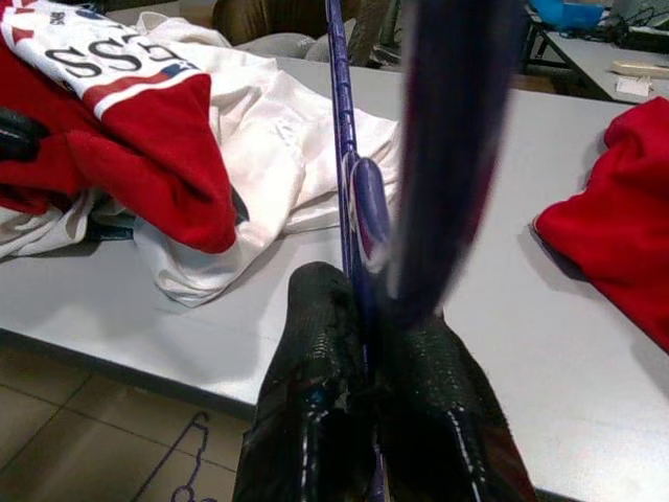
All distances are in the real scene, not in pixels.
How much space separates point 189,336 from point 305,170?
17.0cm

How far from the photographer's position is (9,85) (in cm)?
24.6

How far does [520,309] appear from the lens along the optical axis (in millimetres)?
266

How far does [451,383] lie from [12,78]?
0.989ft

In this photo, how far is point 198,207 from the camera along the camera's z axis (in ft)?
0.732

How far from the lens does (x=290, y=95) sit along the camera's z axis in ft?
1.375

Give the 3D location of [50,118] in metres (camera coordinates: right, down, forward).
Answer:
(-0.170, -0.076, 0.248)

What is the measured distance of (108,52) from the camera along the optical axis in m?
0.258

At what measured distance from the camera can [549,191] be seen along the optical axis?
0.400 meters

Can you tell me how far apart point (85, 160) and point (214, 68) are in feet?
0.653

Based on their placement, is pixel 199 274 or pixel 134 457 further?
pixel 134 457

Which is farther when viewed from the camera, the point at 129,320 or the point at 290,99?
the point at 290,99

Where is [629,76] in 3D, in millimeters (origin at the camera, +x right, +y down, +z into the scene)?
(631, -363, 891)

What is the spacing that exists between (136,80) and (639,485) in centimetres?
32.9

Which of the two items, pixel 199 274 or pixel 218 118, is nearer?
pixel 199 274

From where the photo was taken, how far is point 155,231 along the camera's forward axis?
24.5cm

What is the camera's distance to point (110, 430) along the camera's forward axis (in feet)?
2.987

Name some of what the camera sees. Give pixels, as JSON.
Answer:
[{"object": "hanger", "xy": [345, 157]}]
